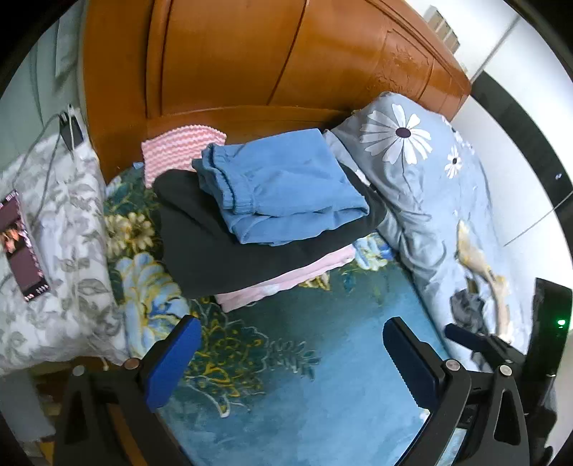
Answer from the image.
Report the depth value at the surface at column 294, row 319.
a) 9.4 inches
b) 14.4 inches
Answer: b)
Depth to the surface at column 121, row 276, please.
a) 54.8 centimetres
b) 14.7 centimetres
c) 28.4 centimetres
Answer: c)
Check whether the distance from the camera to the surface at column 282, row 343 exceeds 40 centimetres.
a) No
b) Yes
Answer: a)
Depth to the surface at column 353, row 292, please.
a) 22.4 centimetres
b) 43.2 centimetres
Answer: b)
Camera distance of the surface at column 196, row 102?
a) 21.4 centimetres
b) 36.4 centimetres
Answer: b)
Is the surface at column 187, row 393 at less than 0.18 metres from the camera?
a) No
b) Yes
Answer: a)
